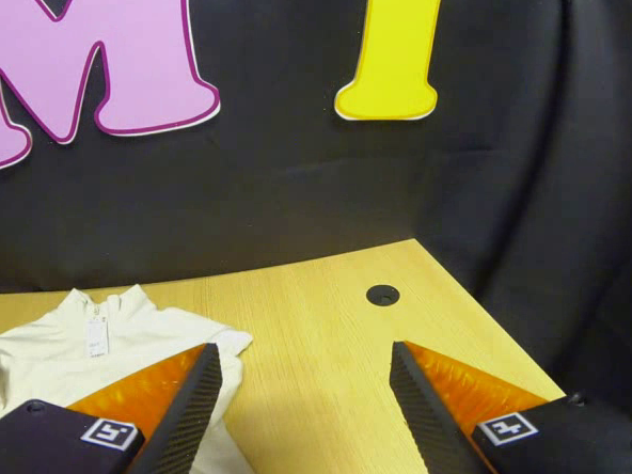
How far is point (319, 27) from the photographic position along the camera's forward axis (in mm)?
338

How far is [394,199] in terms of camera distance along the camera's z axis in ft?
1.948

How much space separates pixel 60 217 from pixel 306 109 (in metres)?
0.403

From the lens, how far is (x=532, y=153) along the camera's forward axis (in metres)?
0.554

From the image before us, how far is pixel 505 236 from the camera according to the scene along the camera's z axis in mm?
663

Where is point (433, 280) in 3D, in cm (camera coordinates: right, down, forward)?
(21.4, 9.2, 58.9)

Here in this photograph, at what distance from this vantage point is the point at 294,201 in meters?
0.524

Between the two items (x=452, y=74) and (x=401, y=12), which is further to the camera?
(x=452, y=74)

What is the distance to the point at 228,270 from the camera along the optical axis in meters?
0.601

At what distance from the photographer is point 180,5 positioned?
0.264 meters

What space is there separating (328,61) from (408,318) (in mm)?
438

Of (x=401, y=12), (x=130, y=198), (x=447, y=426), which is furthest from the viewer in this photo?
(x=130, y=198)

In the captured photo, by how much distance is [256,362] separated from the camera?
1.440 feet

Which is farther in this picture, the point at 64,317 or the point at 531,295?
the point at 531,295

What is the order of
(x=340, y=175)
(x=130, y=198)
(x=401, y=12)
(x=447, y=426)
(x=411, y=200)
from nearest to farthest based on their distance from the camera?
1. (x=447, y=426)
2. (x=401, y=12)
3. (x=130, y=198)
4. (x=340, y=175)
5. (x=411, y=200)

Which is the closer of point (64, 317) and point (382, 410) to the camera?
point (382, 410)

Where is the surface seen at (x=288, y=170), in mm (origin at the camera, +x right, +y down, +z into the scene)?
(-39, -108, 478)

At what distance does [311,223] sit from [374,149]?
0.571ft

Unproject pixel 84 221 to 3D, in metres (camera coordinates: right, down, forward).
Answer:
(-0.343, -0.017, 0.422)

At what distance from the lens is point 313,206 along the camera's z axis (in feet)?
1.788

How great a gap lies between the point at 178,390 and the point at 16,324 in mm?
625

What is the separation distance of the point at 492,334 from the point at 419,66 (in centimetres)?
46.6

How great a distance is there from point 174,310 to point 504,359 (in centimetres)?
51.7
